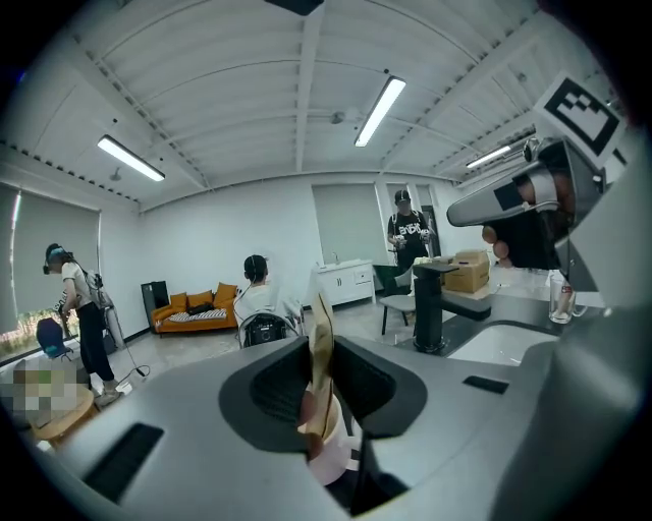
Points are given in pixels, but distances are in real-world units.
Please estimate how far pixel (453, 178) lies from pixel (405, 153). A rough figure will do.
~7 feet
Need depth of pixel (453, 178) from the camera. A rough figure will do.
~10 feet
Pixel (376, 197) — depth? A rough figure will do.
~10 feet
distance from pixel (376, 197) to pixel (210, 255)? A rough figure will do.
~12 feet
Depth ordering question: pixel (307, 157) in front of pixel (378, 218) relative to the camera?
yes
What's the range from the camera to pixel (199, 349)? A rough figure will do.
~5 feet
